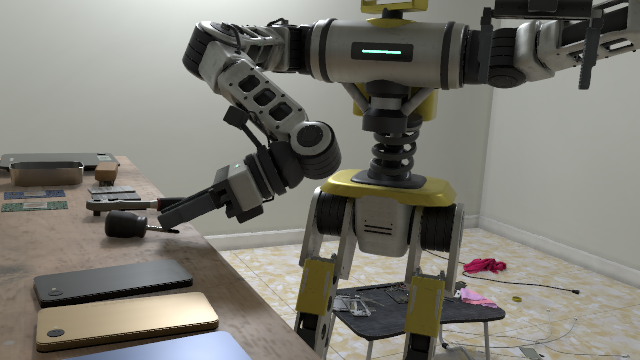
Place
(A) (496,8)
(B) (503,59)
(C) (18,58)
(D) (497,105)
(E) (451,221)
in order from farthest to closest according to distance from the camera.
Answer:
(D) (497,105) > (C) (18,58) > (E) (451,221) > (B) (503,59) > (A) (496,8)

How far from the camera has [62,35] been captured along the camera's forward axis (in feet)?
9.517

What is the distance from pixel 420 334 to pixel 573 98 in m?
2.952

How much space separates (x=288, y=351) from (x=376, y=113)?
0.735m

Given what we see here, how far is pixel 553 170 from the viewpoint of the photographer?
3772 millimetres

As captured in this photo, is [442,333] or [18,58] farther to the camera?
[18,58]

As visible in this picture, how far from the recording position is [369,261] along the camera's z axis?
3461 millimetres

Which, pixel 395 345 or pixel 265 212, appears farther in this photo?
pixel 265 212

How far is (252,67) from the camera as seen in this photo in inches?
32.36

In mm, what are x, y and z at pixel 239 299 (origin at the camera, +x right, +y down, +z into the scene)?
(-79, 118, 562)

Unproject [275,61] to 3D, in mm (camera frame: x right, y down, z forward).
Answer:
(-86, -228, 1100)

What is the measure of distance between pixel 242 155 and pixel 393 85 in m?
2.425

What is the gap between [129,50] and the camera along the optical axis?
3056mm

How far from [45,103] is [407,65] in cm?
244.2

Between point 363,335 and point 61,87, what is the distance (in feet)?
6.834

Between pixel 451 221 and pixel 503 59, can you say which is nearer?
pixel 503 59

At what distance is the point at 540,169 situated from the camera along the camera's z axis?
12.692ft

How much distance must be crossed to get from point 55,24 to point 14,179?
2.198 m

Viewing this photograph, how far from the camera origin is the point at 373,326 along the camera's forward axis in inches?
75.33

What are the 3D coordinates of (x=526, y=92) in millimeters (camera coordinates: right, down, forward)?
(1432, -607, 3956)

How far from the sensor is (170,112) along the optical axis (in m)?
3.215

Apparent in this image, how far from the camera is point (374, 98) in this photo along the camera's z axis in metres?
1.144

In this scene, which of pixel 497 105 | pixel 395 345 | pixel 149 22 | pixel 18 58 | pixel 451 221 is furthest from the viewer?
pixel 497 105
